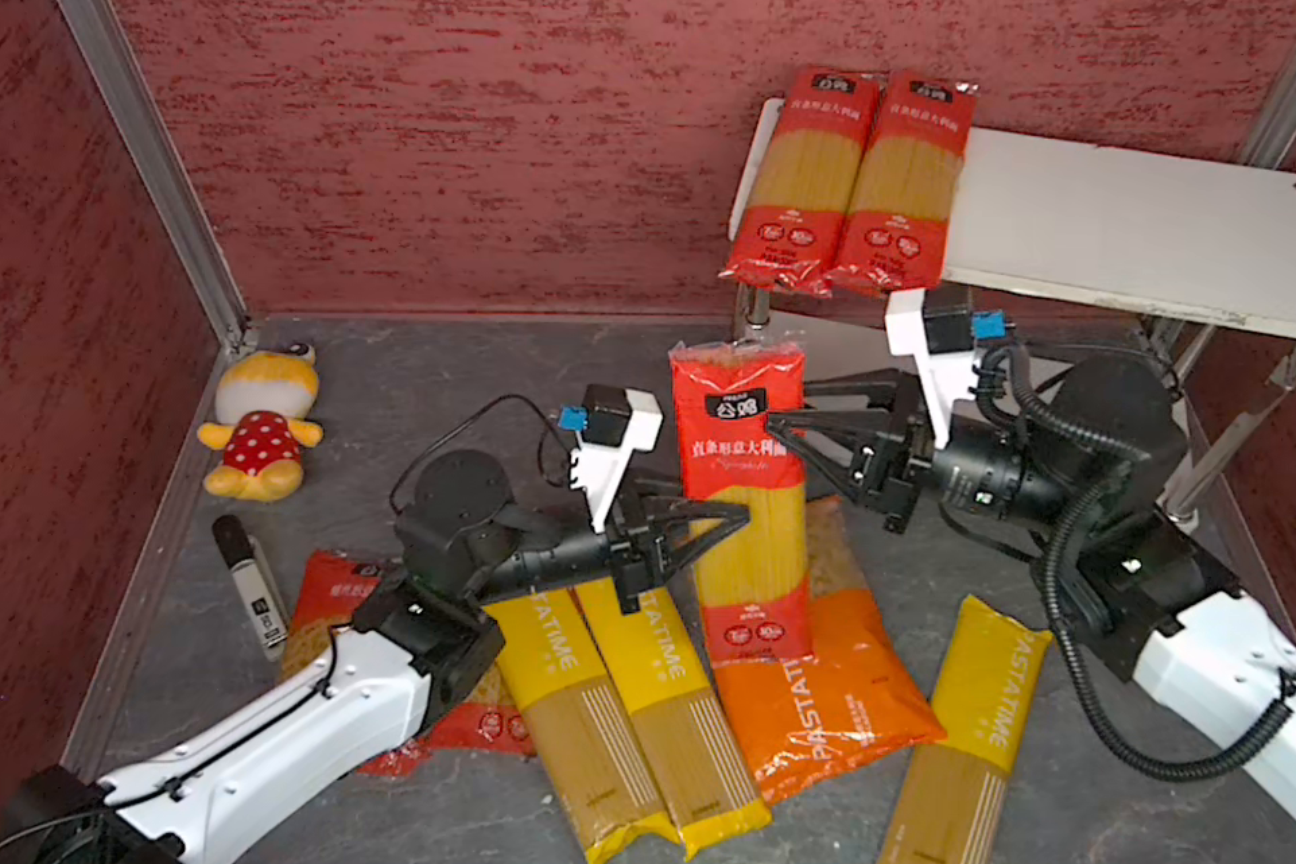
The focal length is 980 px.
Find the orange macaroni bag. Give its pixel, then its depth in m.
(850, 698), 0.882 m
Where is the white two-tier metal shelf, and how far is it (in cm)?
(1164, 243), 132.7 cm
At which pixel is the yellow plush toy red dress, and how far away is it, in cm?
(263, 429), 104.4 cm
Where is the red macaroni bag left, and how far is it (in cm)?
(487, 720), 87.0 cm
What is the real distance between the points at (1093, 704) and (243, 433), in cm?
86.1
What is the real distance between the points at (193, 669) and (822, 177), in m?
0.746
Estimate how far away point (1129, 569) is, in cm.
54.8
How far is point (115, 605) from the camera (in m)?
1.025
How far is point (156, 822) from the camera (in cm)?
44.3
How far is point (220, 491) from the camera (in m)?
1.005
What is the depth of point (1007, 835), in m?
0.842
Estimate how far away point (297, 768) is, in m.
0.504
